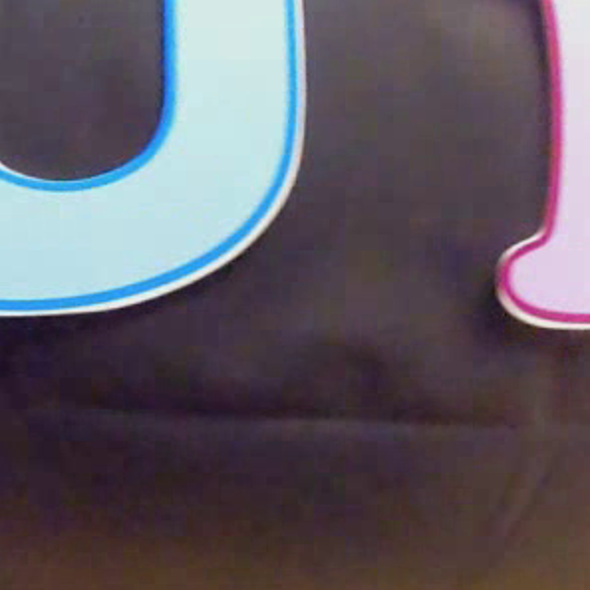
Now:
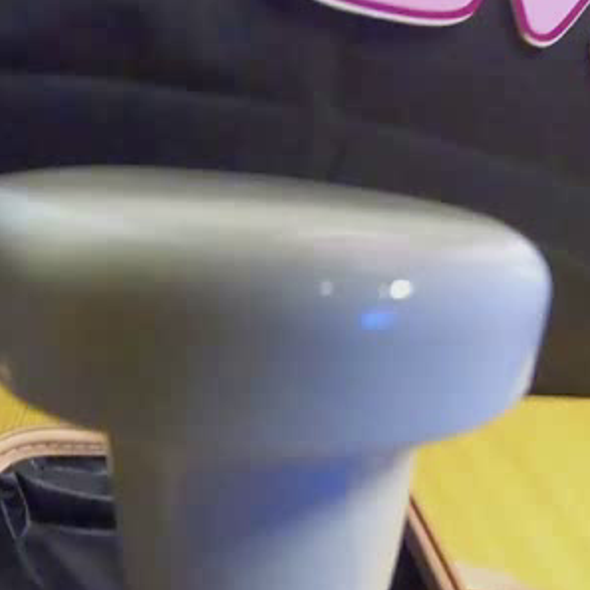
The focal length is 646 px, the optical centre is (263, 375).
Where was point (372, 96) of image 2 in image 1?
[588, 396]
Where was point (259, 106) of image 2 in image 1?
[490, 423]
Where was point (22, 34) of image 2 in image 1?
[266, 376]
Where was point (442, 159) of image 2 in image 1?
out of view
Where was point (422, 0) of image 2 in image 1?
out of view
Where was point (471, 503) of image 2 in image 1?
out of view
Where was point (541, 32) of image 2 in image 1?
out of view
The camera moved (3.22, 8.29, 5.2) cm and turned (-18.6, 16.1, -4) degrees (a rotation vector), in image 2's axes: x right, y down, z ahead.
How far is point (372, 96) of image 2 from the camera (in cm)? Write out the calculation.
In image 1: (588, 396)
Lens distortion: too large to triangulate
Estimated depth ≈ 33.0 cm
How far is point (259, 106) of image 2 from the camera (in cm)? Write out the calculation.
In image 1: (490, 423)
Lens distortion: too large to triangulate
Estimated depth ≈ 32.4 cm
